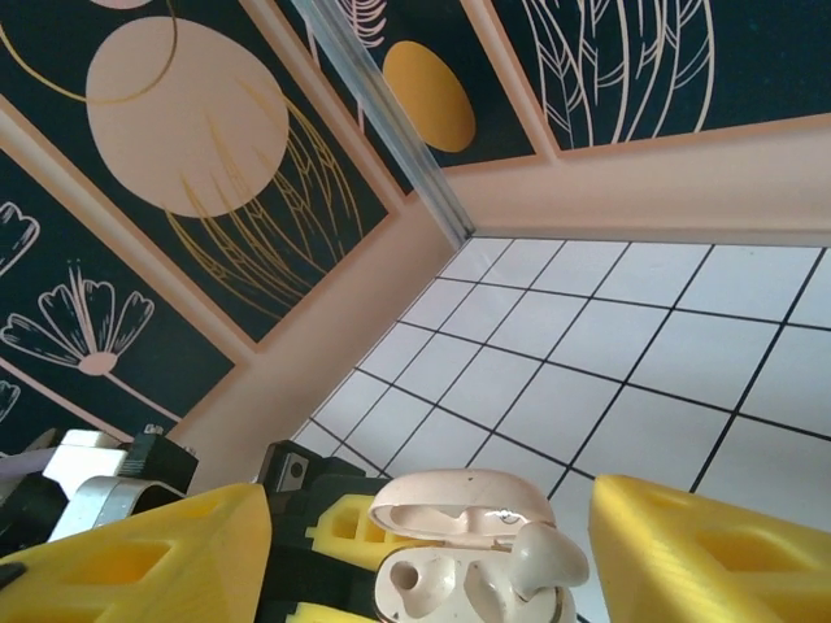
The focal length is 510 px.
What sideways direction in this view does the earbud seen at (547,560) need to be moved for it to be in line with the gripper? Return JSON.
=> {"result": "left"}
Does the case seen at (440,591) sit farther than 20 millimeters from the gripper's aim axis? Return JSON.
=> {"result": true}
